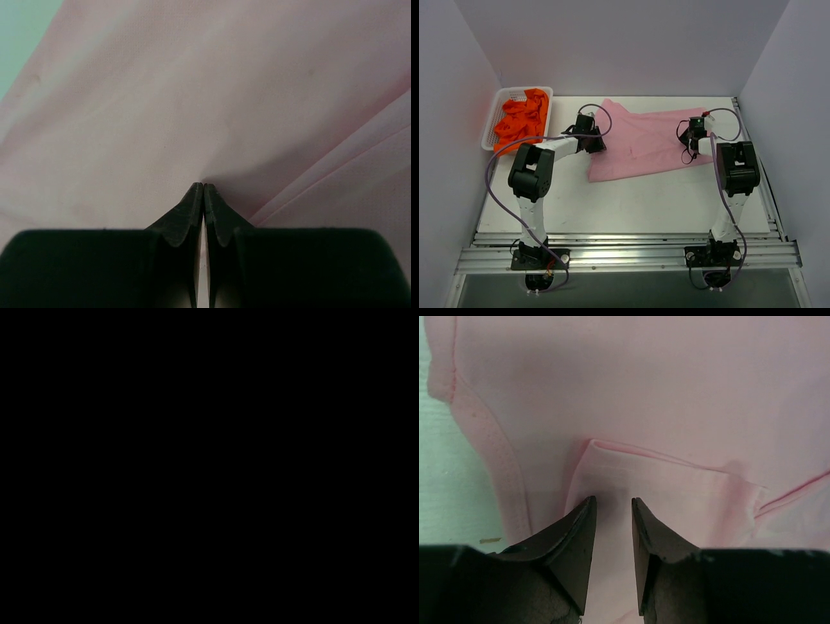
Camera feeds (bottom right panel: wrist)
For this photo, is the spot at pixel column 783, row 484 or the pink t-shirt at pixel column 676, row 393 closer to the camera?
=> The pink t-shirt at pixel column 676, row 393
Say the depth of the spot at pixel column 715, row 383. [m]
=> 0.171 meters
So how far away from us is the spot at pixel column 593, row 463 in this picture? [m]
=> 0.150 meters
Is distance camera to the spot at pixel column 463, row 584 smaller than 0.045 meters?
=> Yep
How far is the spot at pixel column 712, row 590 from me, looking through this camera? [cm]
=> 3.0 centimeters
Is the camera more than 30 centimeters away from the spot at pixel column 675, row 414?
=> Nope
